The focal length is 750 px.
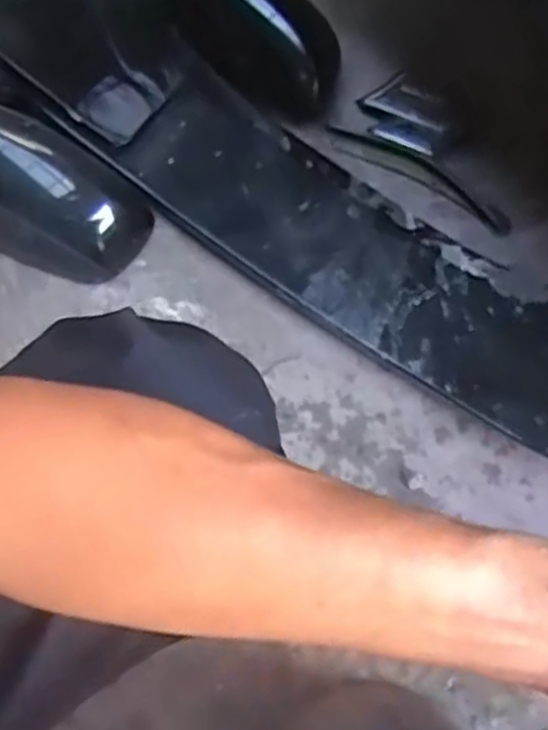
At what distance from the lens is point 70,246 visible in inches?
29.64

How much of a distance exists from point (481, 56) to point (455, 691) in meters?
0.669

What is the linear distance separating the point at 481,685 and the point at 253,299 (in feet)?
1.433

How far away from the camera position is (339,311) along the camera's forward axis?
0.765m

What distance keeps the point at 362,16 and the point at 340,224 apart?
269 mm

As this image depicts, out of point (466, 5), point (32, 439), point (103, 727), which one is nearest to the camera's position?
point (32, 439)

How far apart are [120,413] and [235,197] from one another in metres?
0.533

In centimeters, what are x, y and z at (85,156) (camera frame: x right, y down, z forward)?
(-19.0, -21.1, 74.5)

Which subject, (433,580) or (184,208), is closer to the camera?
(433,580)

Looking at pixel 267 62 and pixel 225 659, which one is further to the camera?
pixel 267 62

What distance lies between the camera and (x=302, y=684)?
74.5 centimetres

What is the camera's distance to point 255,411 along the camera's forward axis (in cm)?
35.8

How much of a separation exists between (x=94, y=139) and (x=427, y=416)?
0.451m

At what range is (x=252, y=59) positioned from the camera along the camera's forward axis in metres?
0.885

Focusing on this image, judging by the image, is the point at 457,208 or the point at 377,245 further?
the point at 457,208

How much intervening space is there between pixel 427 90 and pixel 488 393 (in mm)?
370

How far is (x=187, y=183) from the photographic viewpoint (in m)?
0.781

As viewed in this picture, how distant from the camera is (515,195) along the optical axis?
883mm

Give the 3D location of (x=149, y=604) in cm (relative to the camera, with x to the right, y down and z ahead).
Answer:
(-4.8, 9.2, 29.2)

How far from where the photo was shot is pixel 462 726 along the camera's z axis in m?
0.711

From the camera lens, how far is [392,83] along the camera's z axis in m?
0.872

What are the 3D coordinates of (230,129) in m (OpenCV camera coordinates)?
(-0.046, -0.249, 0.783)

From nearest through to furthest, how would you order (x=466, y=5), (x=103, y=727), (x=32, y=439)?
(x=32, y=439)
(x=103, y=727)
(x=466, y=5)
